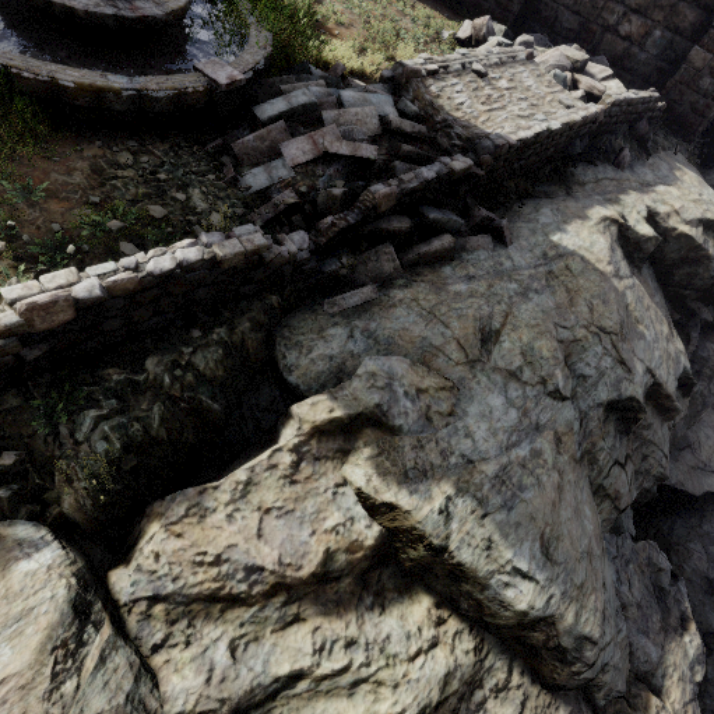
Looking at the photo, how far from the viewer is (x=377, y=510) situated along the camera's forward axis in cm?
373

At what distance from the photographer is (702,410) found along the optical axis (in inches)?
392

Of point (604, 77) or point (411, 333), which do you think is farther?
point (604, 77)

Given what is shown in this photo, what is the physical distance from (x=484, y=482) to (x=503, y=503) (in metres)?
0.25

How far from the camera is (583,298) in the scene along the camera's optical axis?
19.3 feet

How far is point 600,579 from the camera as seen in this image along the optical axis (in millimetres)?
4480

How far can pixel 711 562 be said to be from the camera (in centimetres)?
923

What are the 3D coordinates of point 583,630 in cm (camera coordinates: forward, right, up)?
(404, 209, -253)

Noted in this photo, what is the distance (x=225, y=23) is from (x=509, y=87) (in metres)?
4.39

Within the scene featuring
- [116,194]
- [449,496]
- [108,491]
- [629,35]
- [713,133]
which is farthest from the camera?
[713,133]

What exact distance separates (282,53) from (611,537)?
7.96m

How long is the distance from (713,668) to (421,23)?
45.1 feet

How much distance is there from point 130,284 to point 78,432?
1.15m

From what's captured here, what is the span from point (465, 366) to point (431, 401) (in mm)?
724

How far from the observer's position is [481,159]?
18.8 ft

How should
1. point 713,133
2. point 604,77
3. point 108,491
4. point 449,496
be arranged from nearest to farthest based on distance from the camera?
point 108,491, point 449,496, point 604,77, point 713,133

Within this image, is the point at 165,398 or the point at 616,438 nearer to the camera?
the point at 165,398

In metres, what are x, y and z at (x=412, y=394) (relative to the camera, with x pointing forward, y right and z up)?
(4.07, 0.52, -0.35)

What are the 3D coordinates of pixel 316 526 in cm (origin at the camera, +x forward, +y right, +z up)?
(357, -32, -136)

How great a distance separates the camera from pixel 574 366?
5.48 m

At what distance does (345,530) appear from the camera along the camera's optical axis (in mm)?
3662

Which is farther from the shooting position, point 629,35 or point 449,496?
point 629,35

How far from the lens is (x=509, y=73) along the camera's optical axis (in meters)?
7.46
